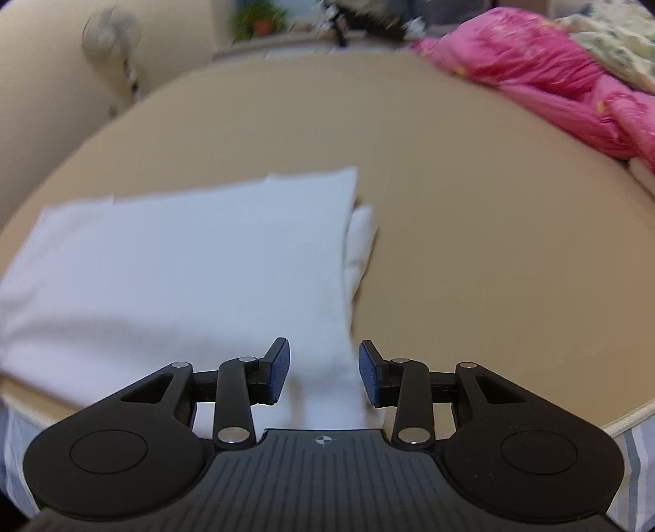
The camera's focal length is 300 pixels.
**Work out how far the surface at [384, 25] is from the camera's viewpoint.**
145.7 cm

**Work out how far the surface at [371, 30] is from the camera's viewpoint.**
147.7 cm

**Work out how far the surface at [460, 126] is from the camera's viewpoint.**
51.9 cm

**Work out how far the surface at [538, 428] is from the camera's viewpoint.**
5.2 cm

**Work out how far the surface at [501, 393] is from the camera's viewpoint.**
7.5 cm

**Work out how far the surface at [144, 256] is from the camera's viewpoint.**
29.3 cm

